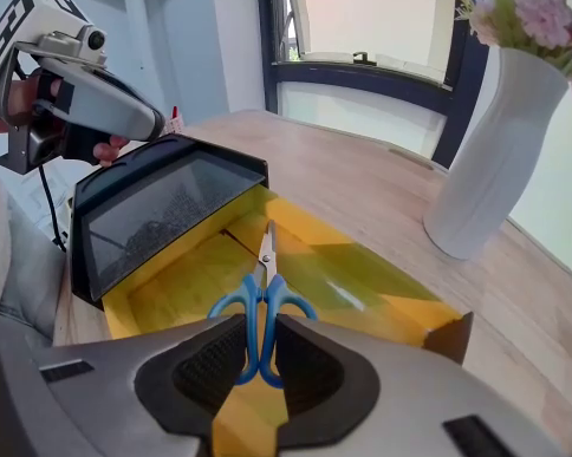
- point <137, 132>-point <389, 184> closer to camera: point <137, 132>
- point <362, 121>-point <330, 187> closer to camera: point <330, 187>
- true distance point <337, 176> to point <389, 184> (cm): 9.7
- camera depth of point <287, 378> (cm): 8.8
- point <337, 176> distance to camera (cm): 31.3
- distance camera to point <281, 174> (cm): 31.6
